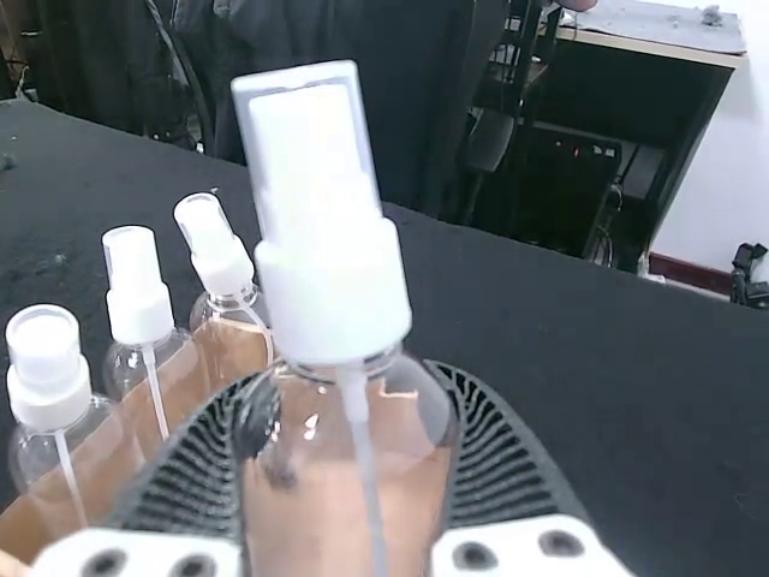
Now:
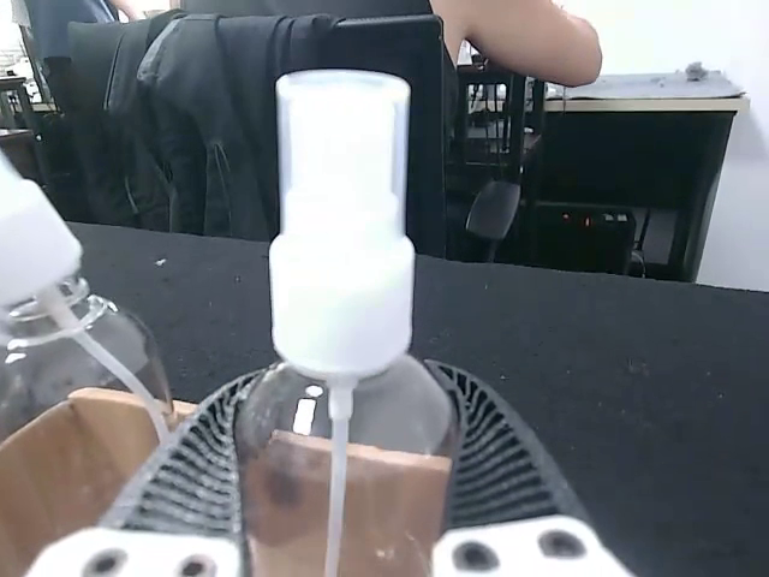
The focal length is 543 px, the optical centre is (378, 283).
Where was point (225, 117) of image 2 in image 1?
[274, 49]
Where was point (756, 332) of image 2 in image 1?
[635, 296]
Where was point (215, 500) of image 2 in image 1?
on the gripper
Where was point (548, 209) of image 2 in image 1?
[544, 135]
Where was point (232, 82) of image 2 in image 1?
[284, 19]
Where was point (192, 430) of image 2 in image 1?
on the gripper
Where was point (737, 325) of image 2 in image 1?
[625, 290]
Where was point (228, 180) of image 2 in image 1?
hidden
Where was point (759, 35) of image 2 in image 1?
out of view
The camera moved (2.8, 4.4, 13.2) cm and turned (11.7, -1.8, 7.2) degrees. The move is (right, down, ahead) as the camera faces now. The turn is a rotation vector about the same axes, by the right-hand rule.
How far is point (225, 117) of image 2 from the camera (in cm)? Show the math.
Match in image 1: (274, 49)
Lens distortion: small
With the camera's turn undone = (274, 49) rotated by (-11.7, 1.8, -7.2) degrees = (277, 185)
Disparity in y = 185 - 117 = 68 px
Pixels from centre = 185 - 283 = -98 px
Depth = (focal length * move down - pixels from centre * move ahead) / disparity = (543 * 4.4 - (-98) * 13.2) / 68 = (2389.2 - (-1293.6)) / 68 = 3682.8 / 68 = 54.2 cm
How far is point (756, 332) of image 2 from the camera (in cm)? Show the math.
Match in image 1: (635, 296)
Lens distortion: small
With the camera's turn undone = (635, 296) rotated by (-11.7, 1.8, -7.2) degrees = (668, 375)
Disparity in x = 668 - 756 = -88 px
Pixels from centre = 668 - 378 = 290 px
Depth = (focal length * move right - pixels from centre * move ahead) / disparity = (543 * 2.8 - 290 * 13.2) / (-88) = (1520.4 - 3828) / (-88) = -2307.6 / (-88) = 26.2 cm
